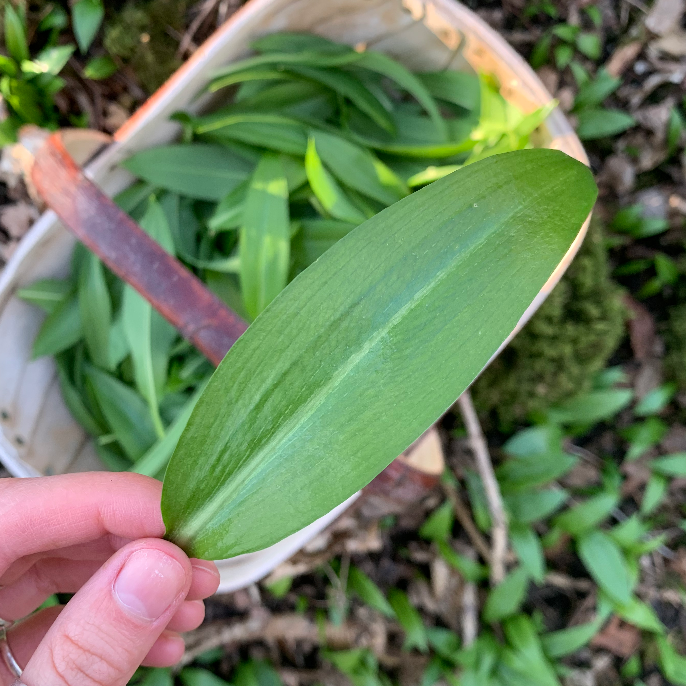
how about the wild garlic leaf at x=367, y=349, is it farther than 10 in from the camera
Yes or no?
No
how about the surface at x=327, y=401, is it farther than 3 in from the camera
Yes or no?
Yes
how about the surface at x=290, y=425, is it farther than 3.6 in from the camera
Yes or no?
Yes
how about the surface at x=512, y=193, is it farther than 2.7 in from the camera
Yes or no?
Yes
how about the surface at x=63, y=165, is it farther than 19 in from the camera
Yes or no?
No
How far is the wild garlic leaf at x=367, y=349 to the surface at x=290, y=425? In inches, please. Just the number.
1.1
